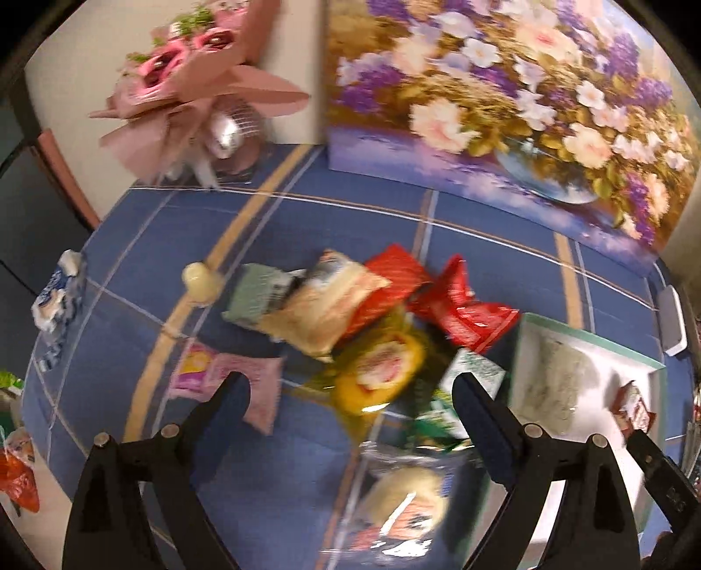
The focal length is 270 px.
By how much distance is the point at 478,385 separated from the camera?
0.310 feet

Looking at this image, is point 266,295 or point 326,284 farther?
point 266,295

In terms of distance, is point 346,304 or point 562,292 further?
point 562,292

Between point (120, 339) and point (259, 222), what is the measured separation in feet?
0.80

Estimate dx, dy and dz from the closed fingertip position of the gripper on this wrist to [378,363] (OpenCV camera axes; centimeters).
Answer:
(2.1, 1.0, 5.7)

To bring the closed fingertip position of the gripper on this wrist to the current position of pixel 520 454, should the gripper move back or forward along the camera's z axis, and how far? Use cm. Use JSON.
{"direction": "back", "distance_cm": 7.2}

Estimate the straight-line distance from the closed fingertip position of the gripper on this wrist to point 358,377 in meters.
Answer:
0.06

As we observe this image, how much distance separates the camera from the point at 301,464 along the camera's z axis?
18.8 centimetres

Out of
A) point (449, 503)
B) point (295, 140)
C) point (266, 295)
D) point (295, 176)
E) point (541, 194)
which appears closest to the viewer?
point (449, 503)

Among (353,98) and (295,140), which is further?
(295,140)

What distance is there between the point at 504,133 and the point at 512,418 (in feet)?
1.08

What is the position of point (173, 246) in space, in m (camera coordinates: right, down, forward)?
(-0.249, -0.077, 0.317)

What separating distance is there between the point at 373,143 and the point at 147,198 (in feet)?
1.44

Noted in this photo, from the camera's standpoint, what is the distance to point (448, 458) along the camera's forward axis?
18.4 cm

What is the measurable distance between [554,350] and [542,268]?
0.395 feet

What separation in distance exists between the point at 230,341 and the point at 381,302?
152 mm

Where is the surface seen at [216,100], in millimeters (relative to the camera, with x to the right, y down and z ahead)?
(-141, -214, 201)

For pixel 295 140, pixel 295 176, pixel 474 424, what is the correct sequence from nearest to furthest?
1. pixel 474 424
2. pixel 295 176
3. pixel 295 140

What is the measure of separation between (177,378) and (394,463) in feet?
0.65

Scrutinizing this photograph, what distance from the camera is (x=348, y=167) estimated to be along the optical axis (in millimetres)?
361

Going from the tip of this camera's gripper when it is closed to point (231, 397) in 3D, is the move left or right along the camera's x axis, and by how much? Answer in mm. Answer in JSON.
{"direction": "left", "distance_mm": 43}

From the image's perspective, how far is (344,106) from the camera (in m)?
0.29

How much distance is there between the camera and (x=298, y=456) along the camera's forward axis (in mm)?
192

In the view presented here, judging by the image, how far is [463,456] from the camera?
0.18 m

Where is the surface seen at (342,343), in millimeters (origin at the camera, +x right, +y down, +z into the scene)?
(-5, 35, 221)

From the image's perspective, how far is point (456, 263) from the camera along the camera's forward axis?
221mm

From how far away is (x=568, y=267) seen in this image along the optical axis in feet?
0.89
